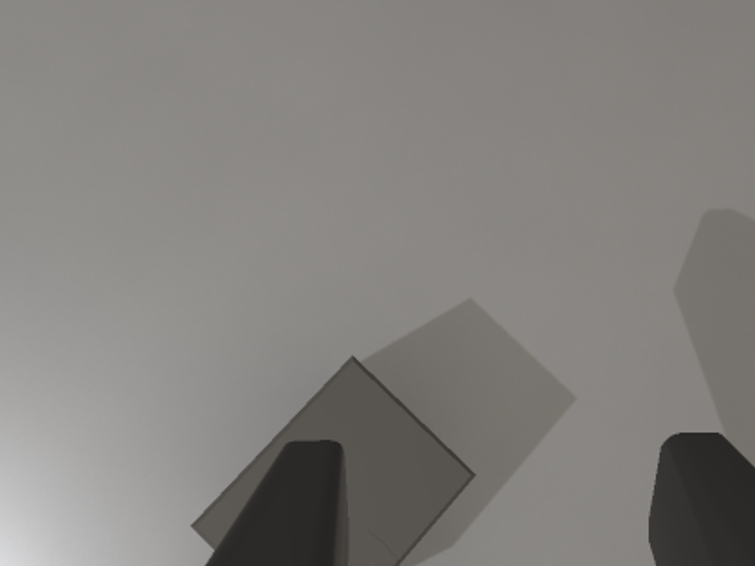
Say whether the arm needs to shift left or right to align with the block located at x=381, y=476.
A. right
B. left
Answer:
B
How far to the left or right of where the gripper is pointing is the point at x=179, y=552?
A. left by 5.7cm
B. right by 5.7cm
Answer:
A
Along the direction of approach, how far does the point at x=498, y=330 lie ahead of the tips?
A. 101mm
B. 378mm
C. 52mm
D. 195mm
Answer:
A
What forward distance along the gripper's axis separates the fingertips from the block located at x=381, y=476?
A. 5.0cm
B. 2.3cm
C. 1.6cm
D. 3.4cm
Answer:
A
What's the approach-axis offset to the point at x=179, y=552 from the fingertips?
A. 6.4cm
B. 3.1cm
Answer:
A
